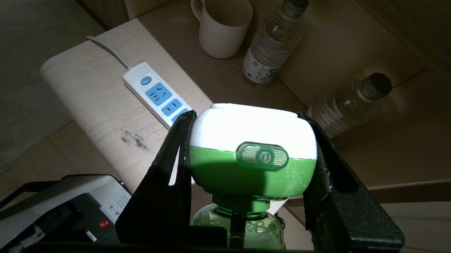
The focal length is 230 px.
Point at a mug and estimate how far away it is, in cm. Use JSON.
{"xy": [221, 26], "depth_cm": 39.3}
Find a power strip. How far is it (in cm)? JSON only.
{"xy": [154, 92], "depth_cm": 39.1}
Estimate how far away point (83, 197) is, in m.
0.787
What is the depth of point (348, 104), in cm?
31.5
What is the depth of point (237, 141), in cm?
7.7
